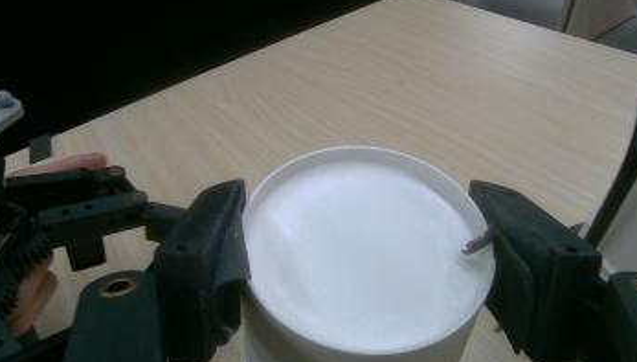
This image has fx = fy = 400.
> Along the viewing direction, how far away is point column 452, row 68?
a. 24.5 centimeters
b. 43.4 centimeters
b
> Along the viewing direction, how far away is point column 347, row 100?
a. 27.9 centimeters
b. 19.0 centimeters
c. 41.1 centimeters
c
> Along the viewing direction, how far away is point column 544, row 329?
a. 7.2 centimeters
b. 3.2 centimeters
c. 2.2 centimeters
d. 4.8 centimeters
a
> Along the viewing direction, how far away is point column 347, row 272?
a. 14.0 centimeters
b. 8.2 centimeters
b
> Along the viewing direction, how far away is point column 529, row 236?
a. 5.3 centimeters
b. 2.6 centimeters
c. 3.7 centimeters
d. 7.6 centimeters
d
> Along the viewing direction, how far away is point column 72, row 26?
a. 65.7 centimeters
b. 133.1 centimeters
a
